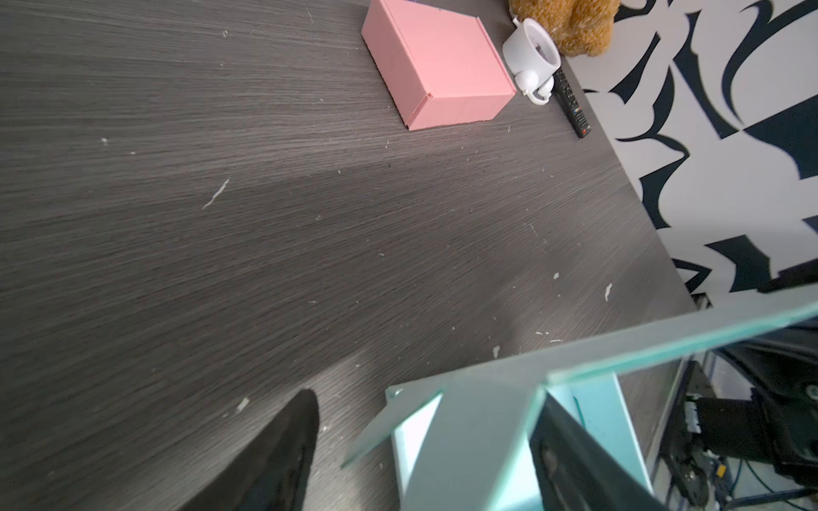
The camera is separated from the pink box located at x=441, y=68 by 274 mm.
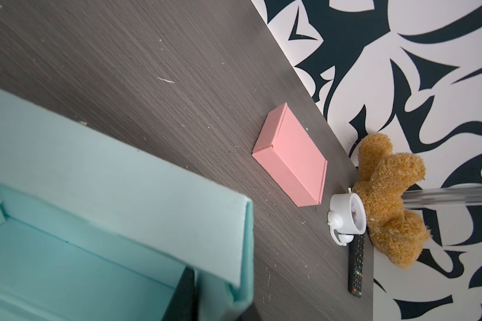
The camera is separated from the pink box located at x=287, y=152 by 312 mm.
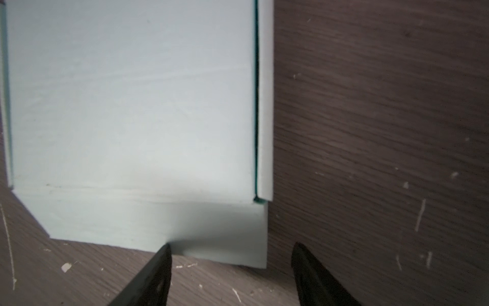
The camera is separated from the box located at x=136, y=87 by 71 mm.
